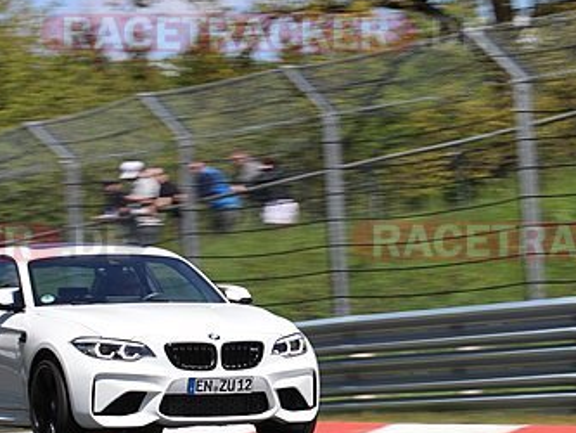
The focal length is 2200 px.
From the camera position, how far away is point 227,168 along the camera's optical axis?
1853 cm

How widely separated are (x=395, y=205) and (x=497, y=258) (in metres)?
1.03

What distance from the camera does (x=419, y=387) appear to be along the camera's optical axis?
1681 centimetres

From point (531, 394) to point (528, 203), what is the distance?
1400mm

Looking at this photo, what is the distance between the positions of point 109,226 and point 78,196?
15.3 inches

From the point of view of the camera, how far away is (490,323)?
16.4m

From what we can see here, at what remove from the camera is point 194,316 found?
14.1 meters

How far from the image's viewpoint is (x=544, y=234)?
16.3 meters

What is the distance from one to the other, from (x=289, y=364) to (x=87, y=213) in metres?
6.02

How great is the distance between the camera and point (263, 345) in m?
14.0

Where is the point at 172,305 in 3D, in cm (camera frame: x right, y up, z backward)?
(-76, -59, -1444)

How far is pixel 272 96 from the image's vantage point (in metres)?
17.8

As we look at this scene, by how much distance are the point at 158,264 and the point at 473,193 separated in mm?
2840

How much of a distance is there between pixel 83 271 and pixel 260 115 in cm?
338

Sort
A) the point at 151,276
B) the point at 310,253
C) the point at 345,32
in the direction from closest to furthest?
the point at 151,276
the point at 310,253
the point at 345,32

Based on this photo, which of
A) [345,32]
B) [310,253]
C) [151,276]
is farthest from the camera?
[345,32]

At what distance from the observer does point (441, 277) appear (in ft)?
57.3

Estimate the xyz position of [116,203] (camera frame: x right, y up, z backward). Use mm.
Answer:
(-1528, 116, -19590)

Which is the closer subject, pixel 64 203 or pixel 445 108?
pixel 445 108

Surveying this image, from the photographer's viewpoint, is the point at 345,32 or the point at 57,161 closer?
the point at 57,161

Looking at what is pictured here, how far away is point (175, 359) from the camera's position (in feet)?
45.0

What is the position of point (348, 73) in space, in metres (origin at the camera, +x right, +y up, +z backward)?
(0.48, 1.12, -17.35)

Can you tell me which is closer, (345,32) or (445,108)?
(445,108)
